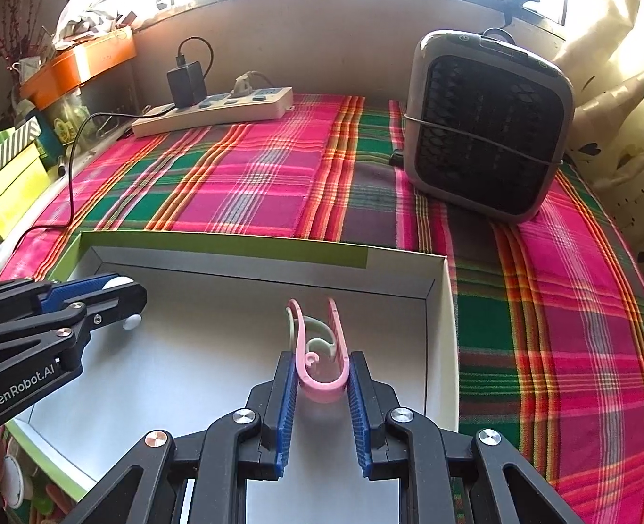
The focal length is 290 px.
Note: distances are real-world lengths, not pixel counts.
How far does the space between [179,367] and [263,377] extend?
0.151 feet

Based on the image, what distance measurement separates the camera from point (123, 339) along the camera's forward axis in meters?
0.14

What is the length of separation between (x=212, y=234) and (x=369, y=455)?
0.406 ft

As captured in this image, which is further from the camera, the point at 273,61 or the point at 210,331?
the point at 273,61

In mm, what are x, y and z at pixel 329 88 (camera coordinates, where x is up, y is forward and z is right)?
(294, 428, 14)

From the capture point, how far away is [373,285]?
0.493 feet

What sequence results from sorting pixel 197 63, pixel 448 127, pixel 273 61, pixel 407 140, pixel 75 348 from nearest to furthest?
pixel 75 348 < pixel 448 127 < pixel 407 140 < pixel 197 63 < pixel 273 61

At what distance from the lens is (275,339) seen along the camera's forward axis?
0.14 meters

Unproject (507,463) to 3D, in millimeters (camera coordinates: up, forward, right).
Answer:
(-48, 47, 46)

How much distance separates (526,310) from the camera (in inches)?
5.73

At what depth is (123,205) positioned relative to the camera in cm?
23.6

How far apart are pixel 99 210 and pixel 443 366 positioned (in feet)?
1.08

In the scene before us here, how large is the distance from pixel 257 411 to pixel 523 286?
175 millimetres

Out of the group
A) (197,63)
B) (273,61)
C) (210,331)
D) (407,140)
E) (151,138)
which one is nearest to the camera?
(210,331)

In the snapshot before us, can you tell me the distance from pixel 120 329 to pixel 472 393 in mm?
203

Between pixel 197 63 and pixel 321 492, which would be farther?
pixel 197 63

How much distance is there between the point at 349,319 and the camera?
0.15 meters

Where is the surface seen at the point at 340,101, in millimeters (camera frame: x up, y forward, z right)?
(236, 380, 28)

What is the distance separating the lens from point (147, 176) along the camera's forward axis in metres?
0.27

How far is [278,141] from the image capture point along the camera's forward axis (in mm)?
288

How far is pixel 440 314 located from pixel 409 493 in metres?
0.09

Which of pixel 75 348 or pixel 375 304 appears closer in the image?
pixel 75 348

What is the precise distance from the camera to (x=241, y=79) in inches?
13.43
